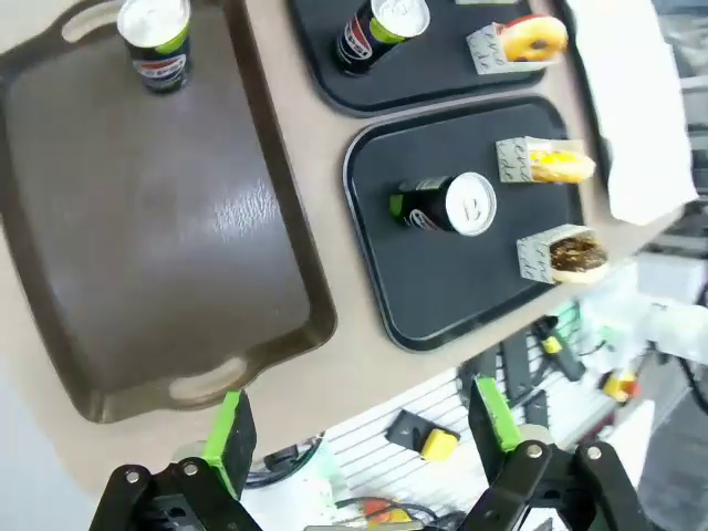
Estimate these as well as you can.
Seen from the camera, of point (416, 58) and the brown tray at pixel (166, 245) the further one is point (416, 58).
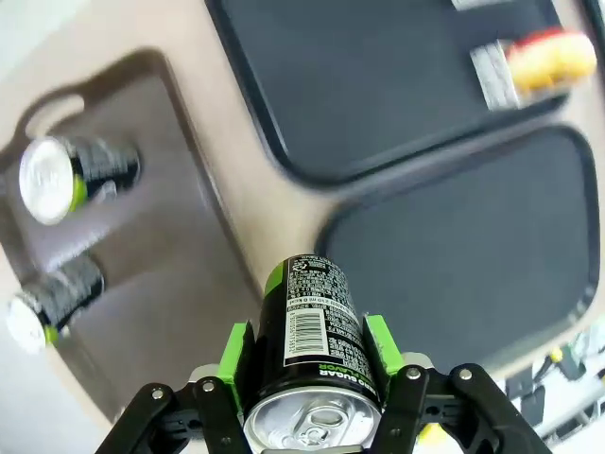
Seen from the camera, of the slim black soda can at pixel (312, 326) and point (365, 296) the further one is point (365, 296).
